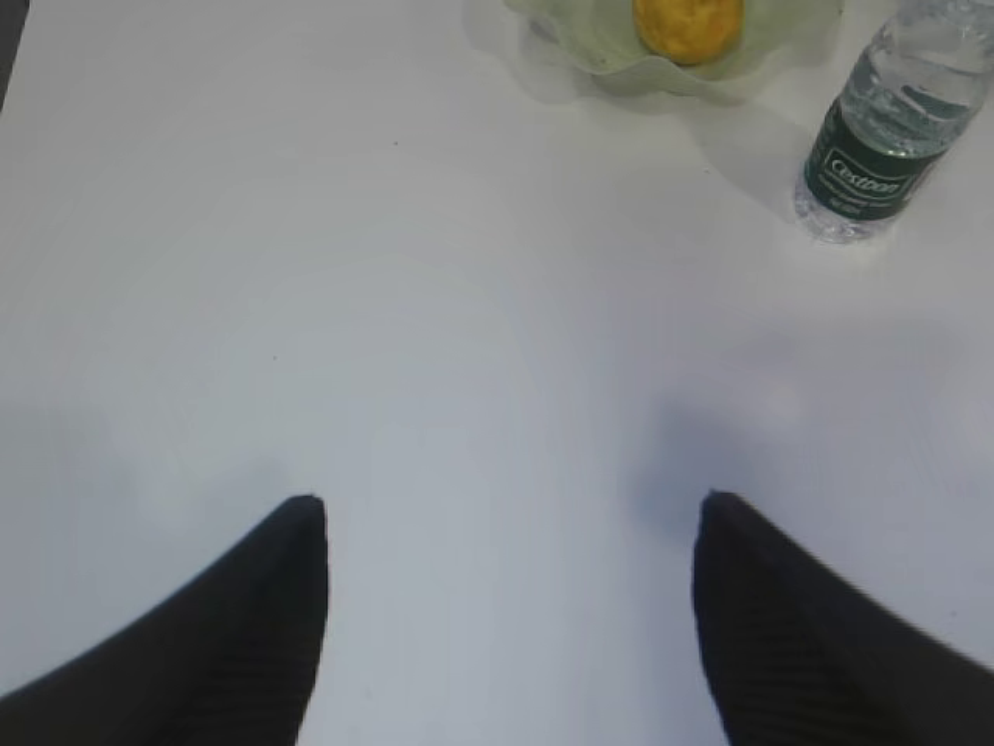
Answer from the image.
gripper move toward the bottle at column 917, row 89: Right 184 mm; up 57 mm; forward 264 mm
